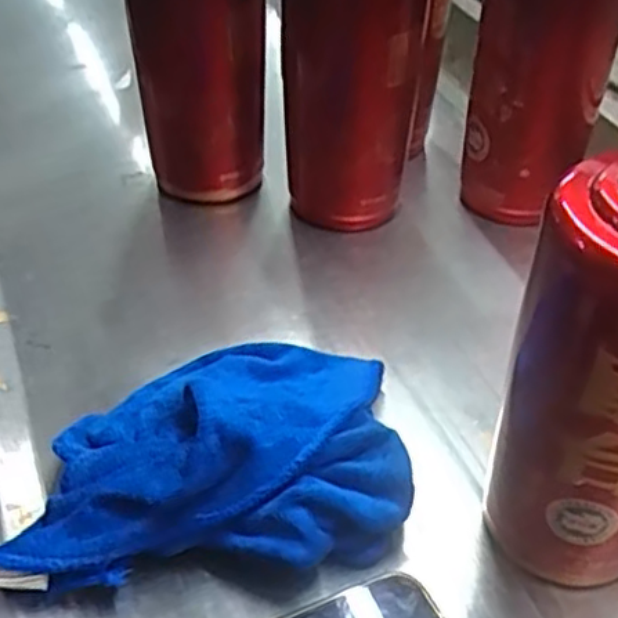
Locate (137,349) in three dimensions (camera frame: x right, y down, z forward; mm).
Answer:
(-95, 23, 467)

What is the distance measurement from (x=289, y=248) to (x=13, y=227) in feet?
3.14

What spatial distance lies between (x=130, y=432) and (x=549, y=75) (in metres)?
0.31

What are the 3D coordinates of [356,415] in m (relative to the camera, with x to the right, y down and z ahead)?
(0.021, 0.049, 0.375)

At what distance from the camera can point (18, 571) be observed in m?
0.33

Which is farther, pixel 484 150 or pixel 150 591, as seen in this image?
pixel 484 150

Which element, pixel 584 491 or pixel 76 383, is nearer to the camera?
pixel 584 491

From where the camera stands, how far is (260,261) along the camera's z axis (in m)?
0.54

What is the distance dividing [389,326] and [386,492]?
0.500 ft

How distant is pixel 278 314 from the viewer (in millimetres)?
491

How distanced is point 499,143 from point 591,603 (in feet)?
0.94

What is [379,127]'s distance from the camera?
1.646ft

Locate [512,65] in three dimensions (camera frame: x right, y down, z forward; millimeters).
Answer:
(117, -137, 491)

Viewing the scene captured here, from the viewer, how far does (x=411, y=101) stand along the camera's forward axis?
51.7 cm

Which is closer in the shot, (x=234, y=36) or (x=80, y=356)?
(x=80, y=356)

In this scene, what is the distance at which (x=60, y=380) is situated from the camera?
0.45 meters

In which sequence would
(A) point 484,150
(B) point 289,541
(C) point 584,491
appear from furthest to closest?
(A) point 484,150 > (B) point 289,541 > (C) point 584,491

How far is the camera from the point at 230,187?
0.56m

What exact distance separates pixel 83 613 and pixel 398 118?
0.33m

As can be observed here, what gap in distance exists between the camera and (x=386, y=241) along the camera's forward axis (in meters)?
0.55

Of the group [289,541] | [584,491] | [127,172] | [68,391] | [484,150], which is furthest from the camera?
[127,172]

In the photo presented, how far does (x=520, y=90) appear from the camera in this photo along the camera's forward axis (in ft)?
1.64

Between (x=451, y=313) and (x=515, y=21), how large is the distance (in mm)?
165
